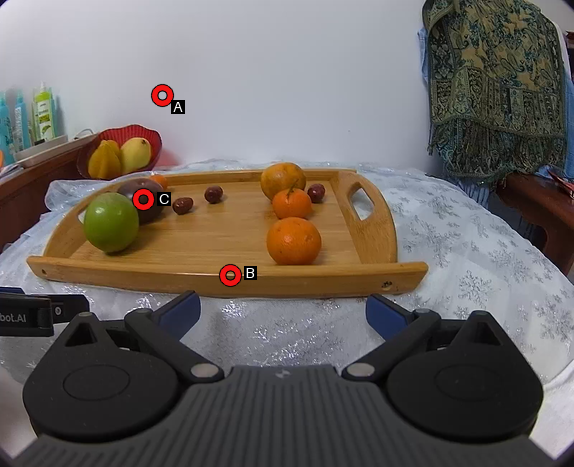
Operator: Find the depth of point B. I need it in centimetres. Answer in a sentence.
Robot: Relative to the camera, point B sits at a depth of 17.5cm.
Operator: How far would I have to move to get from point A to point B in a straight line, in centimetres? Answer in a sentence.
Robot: The vector from point A to point B has a length of 64.6cm.
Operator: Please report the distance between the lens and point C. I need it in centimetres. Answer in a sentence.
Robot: Point C lies at roughly 27.1cm from the camera.
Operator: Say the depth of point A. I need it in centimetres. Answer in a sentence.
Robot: The depth at point A is 59.9cm.
